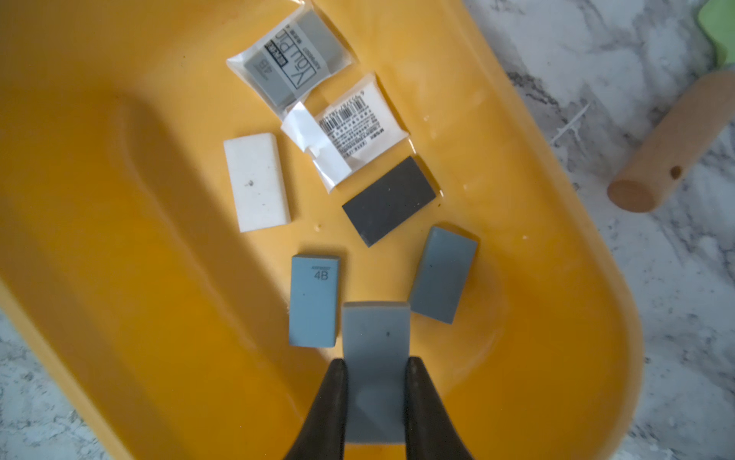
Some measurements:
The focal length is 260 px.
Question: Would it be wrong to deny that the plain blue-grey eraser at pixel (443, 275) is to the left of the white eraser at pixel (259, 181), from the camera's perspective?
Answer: no

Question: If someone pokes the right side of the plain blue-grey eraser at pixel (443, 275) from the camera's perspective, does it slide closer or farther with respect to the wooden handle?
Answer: farther

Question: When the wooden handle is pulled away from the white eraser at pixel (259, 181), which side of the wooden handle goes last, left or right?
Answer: left

